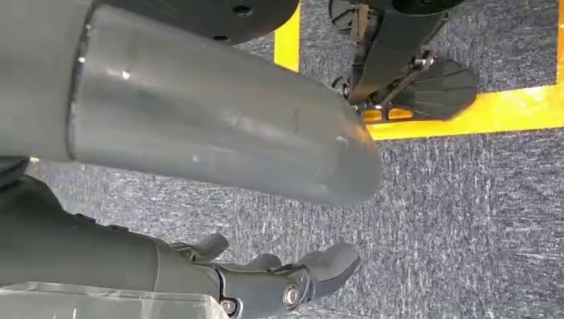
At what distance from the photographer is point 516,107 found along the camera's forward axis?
0.511m

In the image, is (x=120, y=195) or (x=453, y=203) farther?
(x=120, y=195)

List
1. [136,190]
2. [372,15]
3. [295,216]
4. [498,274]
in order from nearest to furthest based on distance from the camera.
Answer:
[372,15] → [498,274] → [295,216] → [136,190]

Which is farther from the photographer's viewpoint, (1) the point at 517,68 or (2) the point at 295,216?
(2) the point at 295,216

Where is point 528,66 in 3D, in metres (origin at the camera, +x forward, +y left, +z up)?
(0.509, -0.345, 0.130)

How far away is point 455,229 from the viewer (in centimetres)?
53.4

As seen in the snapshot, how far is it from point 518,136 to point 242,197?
49.3 centimetres

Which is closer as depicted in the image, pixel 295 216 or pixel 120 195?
pixel 295 216

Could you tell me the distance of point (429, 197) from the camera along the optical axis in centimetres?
55.8

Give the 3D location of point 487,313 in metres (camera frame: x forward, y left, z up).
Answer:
(0.502, -0.292, -0.220)

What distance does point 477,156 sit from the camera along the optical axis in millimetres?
530

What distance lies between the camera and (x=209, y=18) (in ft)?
0.539

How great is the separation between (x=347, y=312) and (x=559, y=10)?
1.796ft

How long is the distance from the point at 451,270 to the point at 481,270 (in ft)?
0.131

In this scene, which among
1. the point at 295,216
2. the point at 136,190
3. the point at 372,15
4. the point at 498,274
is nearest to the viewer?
the point at 372,15

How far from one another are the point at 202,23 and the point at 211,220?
0.653 meters

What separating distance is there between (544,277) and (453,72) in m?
0.311

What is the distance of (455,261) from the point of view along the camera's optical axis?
0.530 metres

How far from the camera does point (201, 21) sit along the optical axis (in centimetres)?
16.6

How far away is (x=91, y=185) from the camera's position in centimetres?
102.1

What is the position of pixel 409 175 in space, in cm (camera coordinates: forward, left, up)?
(57.6, -20.5, -2.7)

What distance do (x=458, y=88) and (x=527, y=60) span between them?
0.092 m

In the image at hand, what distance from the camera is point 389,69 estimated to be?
392mm
